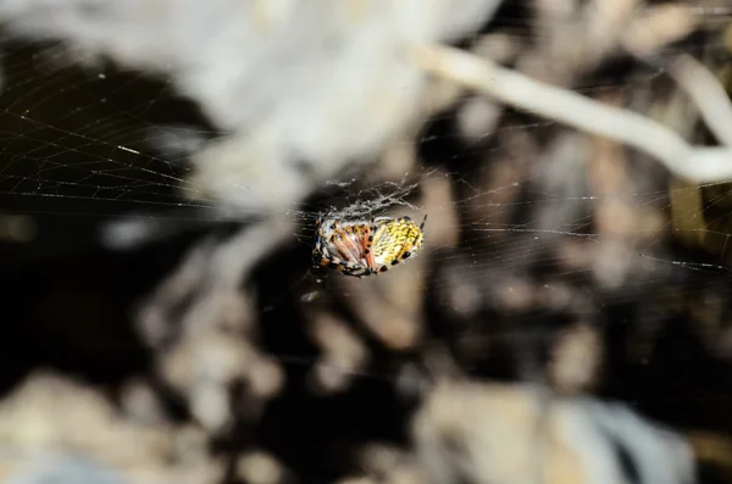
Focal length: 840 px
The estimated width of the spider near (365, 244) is 0.9 cm.
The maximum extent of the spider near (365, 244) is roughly 1.8 cm.
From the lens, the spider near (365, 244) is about 13.4 cm away.
